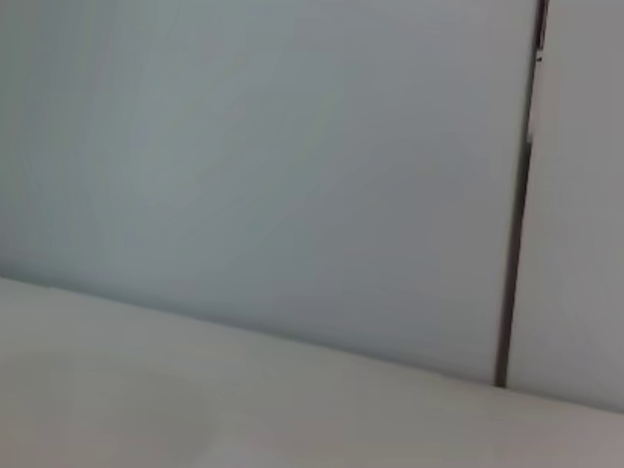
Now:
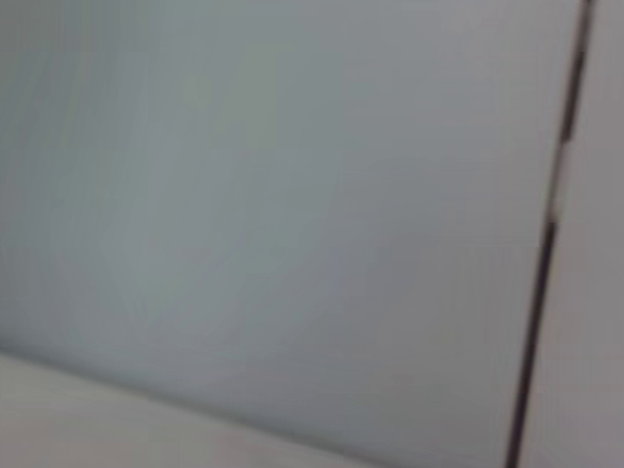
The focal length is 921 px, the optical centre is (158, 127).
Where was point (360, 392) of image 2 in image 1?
[352, 303]
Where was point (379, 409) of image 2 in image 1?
[370, 317]
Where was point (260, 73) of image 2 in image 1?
[242, 7]
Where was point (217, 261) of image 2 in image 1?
[211, 190]
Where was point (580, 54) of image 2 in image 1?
out of view
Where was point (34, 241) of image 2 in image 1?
[37, 183]
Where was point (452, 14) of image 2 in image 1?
out of view
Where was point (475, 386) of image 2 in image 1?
[458, 289]
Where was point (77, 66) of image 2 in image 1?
[67, 12]
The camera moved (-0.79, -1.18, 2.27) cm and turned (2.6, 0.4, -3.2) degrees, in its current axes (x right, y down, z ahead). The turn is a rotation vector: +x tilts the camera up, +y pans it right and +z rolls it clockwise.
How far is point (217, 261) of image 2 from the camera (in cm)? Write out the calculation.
Match in image 1: (211, 190)
Lens distortion: small
With the camera's turn undone = (211, 190) rotated by (-2.6, -0.4, 3.2) degrees = (200, 235)
Shift in y = 235 − 261 = -26 px
Pixels from centre = 235 − 127 = 108 px
Depth = (focal length × move down − pixels from centre × move ahead) / shift = (921 × (-1.18) − 108 × 2.27) / (-26) = (-1086.78 − 245.16) / (-26) = -1331.94 / (-26) = 51.2 cm
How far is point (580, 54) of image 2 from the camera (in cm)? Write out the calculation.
Match in image 1: out of view, so can't triangulate
Estimated depth ≈ 43.0 cm
